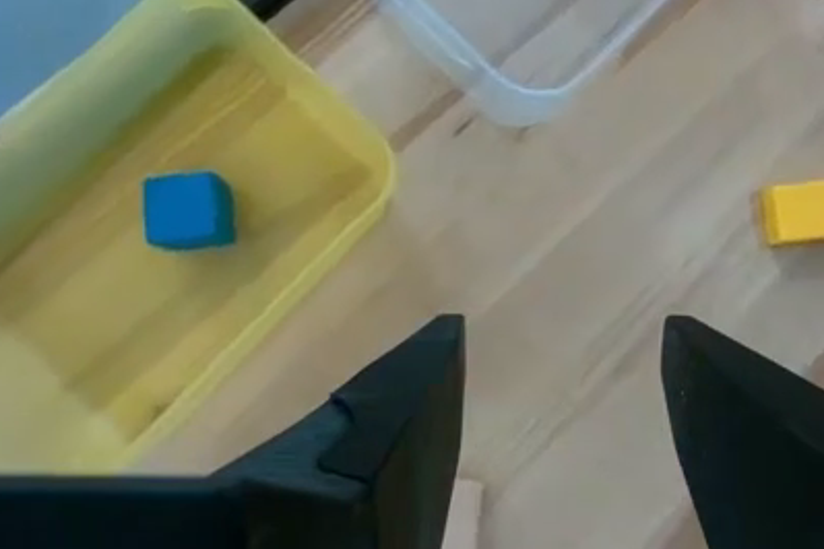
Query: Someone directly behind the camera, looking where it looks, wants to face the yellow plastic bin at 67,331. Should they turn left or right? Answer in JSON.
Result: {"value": "left"}
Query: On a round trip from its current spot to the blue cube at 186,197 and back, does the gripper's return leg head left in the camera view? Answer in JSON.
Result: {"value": "no"}
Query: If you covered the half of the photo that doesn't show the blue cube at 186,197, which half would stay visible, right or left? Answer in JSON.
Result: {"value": "left"}
